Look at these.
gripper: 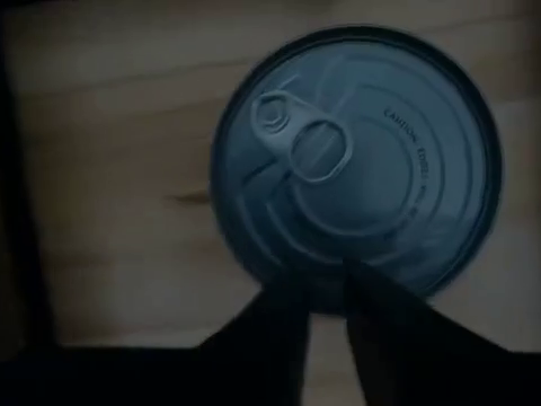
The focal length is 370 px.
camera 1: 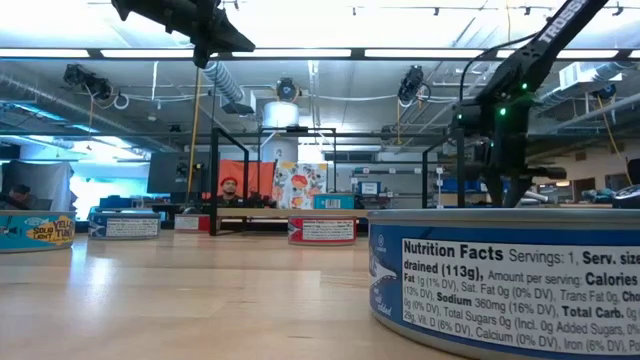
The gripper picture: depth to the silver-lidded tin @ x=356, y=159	10.8 centimeters
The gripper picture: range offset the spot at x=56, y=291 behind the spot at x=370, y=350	8.0 centimeters
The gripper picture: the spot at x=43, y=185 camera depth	15.4 centimeters
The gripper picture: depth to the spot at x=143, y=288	15.2 centimeters
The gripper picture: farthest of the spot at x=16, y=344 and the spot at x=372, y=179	The spot at x=16, y=344
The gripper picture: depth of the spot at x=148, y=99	14.8 centimeters
